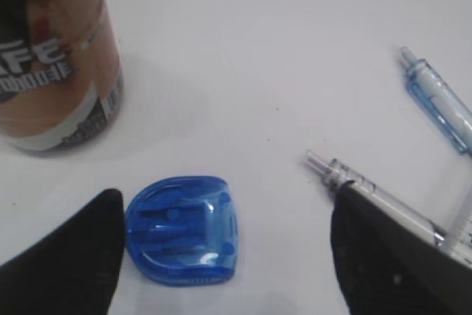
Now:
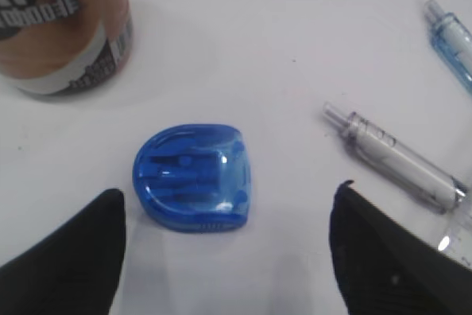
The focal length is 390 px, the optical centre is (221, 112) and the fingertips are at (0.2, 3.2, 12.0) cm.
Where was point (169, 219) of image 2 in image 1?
[159, 275]
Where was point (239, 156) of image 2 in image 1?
[226, 207]
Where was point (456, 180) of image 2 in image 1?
[435, 224]
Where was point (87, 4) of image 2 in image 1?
[78, 68]
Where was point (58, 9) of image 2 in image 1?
[51, 75]
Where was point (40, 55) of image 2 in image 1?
[34, 115]
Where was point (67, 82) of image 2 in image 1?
[60, 138]
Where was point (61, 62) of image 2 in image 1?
[54, 121]
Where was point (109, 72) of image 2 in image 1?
[100, 127]
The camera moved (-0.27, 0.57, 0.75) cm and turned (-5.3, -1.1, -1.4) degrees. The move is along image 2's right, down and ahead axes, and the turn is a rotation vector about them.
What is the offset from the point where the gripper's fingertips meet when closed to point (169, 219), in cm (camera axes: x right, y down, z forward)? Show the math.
Same point in image 1: (159, 275)
Lens distortion: small, but there's too little parallax to triangulate reliably
Depth ≈ 12.9 cm
Right of the camera = (x − centre x) × depth / focal length = (169 − 221) × 12.9 / 390 = -1.7 cm
Down from the camera = (y − centre y) × depth / focal length = (219 − 112) × 12.9 / 390 = 3.5 cm
Offset = (right, down, depth) − fingertips = (-1.7, 3.5, 12.9) − (0.2, 3.2, 12.0) = (-1.9, 0.3, 0.9) cm
Between the fingers? maybe
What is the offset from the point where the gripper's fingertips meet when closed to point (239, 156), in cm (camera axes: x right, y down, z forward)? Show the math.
Same point in image 1: (226, 207)
Lens distortion: small, but there's too little parallax to triangulate reliably
Depth ≈ 13.9 cm
Right of the camera = (x − centre x) × depth / focal length = (239 − 221) × 13.9 / 390 = 0.6 cm
Down from the camera = (y − centre y) × depth / focal length = (156 − 112) × 13.9 / 390 = 1.6 cm
Offset = (right, down, depth) − fingertips = (0.6, 1.6, 13.9) − (0.2, 3.2, 12.0) = (0.4, -1.6, 1.9) cm
Between the fingers? no
